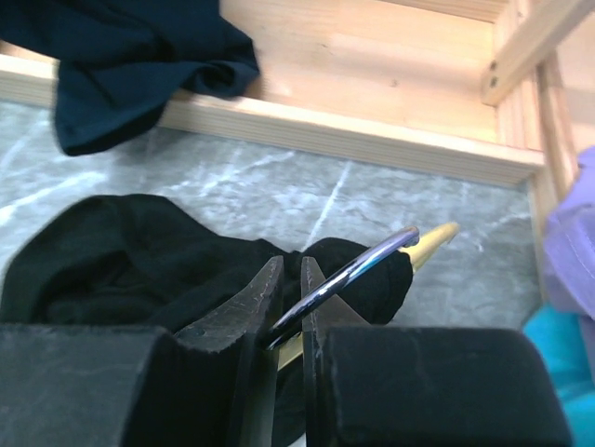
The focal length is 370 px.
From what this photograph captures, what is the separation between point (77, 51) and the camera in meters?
0.280

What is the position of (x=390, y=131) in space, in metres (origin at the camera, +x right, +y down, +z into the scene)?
(0.078, -0.082, 0.332)

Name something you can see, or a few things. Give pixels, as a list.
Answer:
- hanger (432, 244)

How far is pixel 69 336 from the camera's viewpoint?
1.33 inches

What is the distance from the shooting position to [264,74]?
39.3 cm

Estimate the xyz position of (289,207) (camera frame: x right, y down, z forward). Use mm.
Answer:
(-15, -14, 356)

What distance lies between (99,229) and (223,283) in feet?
0.412

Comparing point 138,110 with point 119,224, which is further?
point 119,224

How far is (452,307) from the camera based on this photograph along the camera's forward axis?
0.342m

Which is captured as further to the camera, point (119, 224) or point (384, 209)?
point (384, 209)

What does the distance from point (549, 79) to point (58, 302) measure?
498mm

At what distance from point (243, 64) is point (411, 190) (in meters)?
0.207

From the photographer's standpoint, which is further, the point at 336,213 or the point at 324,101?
the point at 324,101

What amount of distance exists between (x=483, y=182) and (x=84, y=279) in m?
0.386

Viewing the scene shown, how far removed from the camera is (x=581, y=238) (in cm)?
14.6

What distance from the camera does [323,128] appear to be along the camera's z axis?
13.07 inches

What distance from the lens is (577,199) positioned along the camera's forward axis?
324mm

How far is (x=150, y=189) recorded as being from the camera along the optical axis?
0.348 metres
